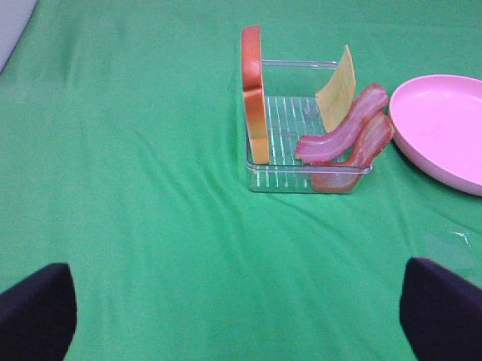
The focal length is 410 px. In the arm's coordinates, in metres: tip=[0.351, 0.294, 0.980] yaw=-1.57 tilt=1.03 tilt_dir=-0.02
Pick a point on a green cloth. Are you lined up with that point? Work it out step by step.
Green cloth: at (141, 209)
Where the gripper would land, going straight down: below the image
Offset right in the image ≈ -0.089 m
Offset up in the image ≈ 0.198 m
Image right, in the arm's axes = (cos(yaw), sin(yaw)) = (cos(-1.57), sin(-1.57)) = (0.001, -1.000)
Image up, in the arm's axes = (-sin(yaw), cos(yaw)) = (1.000, 0.001)
Move = offset right · image right + offset up · image up = -0.089 · (0.001, -1.000) + 0.198 · (1.000, 0.001) = (0.198, 0.089) m
Target = tip + move = (0.351, 0.294) + (0.198, 0.089) = (0.549, 0.383) m
Distance to move = √(0.198² + 0.089²) = 0.217 m
Lined up (within 0.02 m)? 0.217 ≥ 0.02, so no
